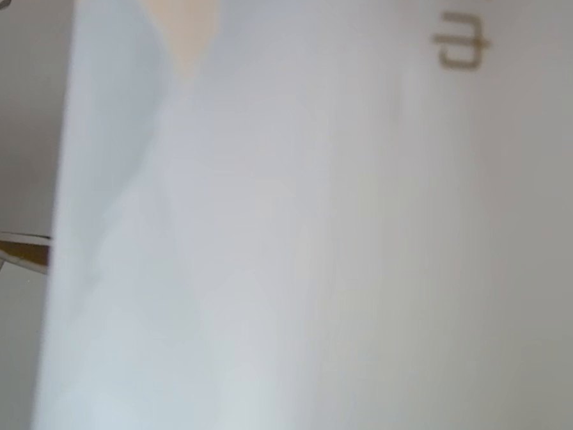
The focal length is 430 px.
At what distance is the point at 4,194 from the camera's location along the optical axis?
11.46 inches

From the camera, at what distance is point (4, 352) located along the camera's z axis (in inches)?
28.12

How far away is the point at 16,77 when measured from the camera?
1.116 feet

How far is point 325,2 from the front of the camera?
51mm

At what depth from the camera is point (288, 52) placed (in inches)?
2.07

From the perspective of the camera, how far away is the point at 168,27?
0.06m

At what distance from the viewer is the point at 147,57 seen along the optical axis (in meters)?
0.06

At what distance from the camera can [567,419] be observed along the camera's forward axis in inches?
2.12

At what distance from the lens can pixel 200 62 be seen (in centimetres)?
5.6
